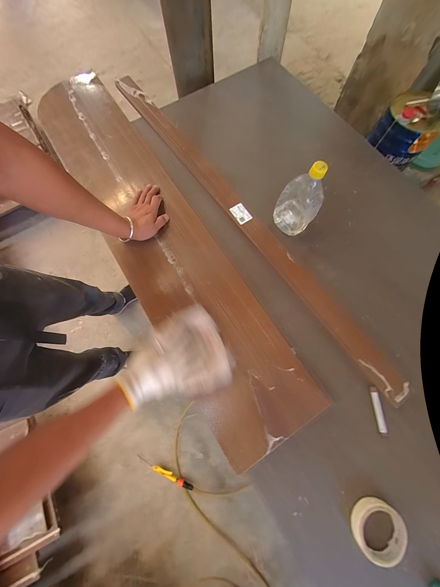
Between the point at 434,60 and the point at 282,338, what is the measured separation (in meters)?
1.722

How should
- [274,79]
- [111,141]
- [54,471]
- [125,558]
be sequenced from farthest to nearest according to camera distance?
1. [125,558]
2. [274,79]
3. [111,141]
4. [54,471]

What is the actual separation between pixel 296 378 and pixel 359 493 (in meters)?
0.249

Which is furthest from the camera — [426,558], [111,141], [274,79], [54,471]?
[274,79]

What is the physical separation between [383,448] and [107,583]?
1235 mm

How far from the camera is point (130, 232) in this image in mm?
516

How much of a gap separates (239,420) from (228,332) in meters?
0.187

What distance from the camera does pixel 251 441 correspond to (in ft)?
1.406

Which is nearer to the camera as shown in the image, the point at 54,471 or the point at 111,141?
the point at 54,471

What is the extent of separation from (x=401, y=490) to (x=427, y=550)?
3.82 inches

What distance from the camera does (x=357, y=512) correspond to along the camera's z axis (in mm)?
399

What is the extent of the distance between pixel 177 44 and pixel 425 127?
1.103 m

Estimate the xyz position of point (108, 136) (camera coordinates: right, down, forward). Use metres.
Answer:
(-0.343, -0.481, 0.625)

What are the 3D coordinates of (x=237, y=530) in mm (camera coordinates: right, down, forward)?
(75, 1039, 892)

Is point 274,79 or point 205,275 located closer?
point 205,275

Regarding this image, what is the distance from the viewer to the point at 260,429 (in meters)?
0.435

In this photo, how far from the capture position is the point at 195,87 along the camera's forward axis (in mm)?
758

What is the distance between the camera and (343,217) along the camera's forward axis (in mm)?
594

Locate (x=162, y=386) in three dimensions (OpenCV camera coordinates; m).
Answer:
(-0.121, 0.196, 0.426)

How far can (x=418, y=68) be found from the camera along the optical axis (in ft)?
3.507

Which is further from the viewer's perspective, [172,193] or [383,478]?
[172,193]

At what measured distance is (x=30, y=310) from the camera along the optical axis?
1.660 feet

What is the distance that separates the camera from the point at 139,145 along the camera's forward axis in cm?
62.3
